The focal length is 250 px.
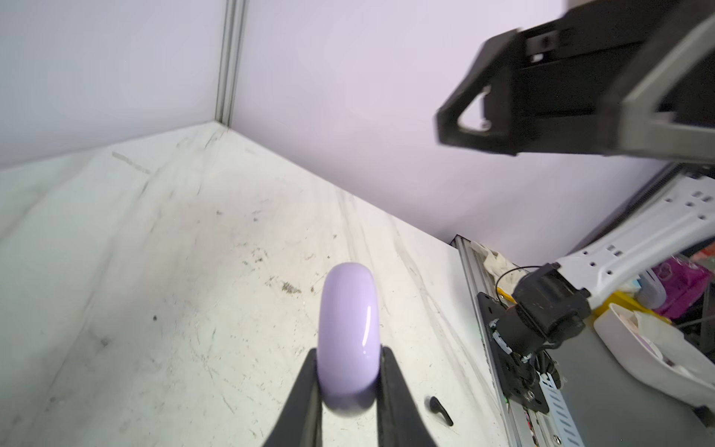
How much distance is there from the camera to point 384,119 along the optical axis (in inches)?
24.48

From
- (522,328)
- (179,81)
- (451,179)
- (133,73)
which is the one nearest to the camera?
(522,328)

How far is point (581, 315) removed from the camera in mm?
350

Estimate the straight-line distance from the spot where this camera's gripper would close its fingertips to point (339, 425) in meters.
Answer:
0.21

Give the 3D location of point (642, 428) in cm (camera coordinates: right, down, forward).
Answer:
(48.8, 32.6, 42.1)

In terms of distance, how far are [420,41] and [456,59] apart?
8.4cm

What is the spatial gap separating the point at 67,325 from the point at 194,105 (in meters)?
0.52

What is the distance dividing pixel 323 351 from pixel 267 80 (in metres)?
0.71

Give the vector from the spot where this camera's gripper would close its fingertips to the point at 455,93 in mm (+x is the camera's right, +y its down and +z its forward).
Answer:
(55, -112, 36)

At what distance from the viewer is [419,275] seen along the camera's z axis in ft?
1.64

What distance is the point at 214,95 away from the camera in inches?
25.46

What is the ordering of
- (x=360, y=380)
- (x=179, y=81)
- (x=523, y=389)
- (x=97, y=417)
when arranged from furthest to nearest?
(x=179, y=81) → (x=523, y=389) → (x=97, y=417) → (x=360, y=380)

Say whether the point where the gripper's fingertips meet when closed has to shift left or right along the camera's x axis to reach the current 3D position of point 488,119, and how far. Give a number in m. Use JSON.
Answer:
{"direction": "right", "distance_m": 0.091}

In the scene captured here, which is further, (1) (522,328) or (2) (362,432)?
(1) (522,328)

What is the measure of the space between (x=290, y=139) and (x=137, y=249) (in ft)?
1.54

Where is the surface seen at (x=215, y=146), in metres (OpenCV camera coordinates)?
(-0.302, -0.153, 0.561)

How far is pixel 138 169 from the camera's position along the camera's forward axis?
0.41 meters

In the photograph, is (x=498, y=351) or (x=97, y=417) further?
(x=498, y=351)

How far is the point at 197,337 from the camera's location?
26.1cm

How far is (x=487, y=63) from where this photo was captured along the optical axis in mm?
134

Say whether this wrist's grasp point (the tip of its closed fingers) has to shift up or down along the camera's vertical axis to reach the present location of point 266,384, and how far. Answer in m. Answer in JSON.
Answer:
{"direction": "down", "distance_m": 0.104}

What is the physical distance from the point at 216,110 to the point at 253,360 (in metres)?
0.64

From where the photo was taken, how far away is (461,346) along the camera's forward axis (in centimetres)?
40.0

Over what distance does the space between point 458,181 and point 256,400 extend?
1.989 ft

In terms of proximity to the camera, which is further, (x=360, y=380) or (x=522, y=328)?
(x=522, y=328)

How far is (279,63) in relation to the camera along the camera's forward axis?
0.62 m

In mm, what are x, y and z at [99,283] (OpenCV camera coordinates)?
(-261, 61, 262)
